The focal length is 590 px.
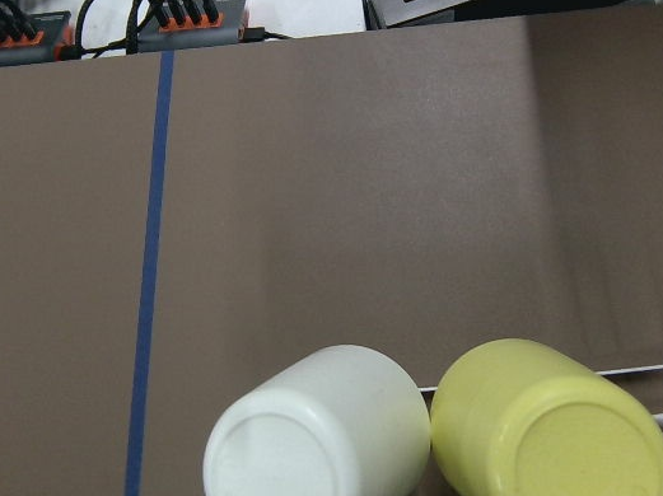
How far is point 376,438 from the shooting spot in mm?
208

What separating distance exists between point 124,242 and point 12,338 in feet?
0.321

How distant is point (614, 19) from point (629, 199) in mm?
121

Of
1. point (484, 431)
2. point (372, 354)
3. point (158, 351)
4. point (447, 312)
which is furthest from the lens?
point (158, 351)

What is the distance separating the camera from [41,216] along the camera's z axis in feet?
1.352

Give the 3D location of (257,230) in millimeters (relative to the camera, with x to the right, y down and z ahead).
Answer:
(-48, -11, 384)

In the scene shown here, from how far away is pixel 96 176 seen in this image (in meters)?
0.412

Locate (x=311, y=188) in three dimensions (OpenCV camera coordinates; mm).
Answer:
(-13, -39, 384)

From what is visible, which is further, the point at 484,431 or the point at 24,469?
the point at 24,469

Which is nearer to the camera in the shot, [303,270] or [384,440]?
[384,440]

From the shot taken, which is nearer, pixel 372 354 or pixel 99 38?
pixel 372 354

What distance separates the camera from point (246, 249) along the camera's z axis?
0.382 metres

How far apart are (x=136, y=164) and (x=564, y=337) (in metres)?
0.299

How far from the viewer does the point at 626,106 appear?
362 millimetres

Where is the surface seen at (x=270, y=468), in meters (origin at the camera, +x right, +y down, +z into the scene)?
(-0.020, 0.073, 0.196)

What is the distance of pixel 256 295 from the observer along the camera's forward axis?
1.227 ft

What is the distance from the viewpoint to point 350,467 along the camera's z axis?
0.190 m

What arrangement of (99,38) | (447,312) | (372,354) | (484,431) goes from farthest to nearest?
(99,38) → (447,312) → (372,354) → (484,431)

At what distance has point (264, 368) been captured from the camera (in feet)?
1.191

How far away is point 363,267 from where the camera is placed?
1.202ft

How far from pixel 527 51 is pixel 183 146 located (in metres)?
0.238

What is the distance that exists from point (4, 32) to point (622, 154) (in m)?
0.526

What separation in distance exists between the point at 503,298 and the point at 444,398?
0.385ft
